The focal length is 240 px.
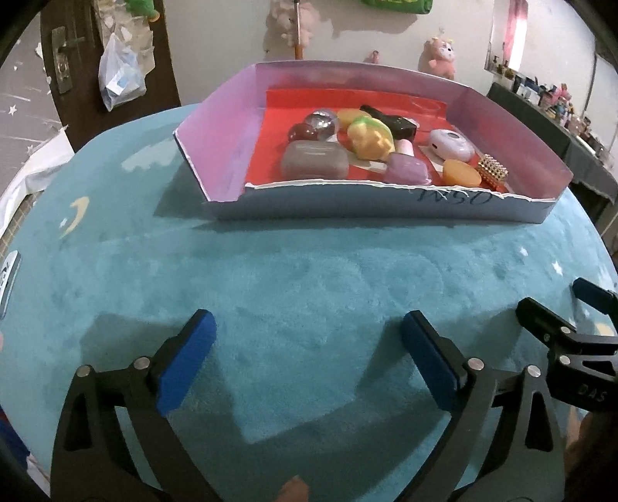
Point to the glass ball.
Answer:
[321,121]

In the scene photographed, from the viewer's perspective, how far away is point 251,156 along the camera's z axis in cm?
20.1

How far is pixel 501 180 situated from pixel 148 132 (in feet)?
1.496

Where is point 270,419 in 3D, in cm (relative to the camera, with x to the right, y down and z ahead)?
(-1.6, 7.7, 8.4)

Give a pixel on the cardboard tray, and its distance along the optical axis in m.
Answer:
[379, 207], 0.137 m

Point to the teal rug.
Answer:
(309, 270)

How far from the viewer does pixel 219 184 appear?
0.154 meters

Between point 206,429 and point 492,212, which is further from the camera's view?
point 492,212

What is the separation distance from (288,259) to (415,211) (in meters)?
0.085

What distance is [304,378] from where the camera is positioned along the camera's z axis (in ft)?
0.318

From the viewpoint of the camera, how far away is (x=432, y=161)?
0.666ft

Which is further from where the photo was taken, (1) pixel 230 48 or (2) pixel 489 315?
(1) pixel 230 48

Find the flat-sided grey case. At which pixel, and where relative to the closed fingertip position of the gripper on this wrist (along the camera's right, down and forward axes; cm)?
[314,160], offset (0.5, -9.5, 2.9)

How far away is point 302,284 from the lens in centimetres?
12.7

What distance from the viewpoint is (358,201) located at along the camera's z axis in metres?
0.130

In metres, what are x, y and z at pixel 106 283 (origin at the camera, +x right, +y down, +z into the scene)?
(-0.142, 0.026, 0.123)

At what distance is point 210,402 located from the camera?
87 millimetres

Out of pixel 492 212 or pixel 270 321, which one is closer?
pixel 270 321

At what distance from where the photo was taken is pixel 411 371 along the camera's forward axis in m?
0.096

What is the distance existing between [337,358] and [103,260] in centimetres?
17.9

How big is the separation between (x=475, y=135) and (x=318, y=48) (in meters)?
1.029
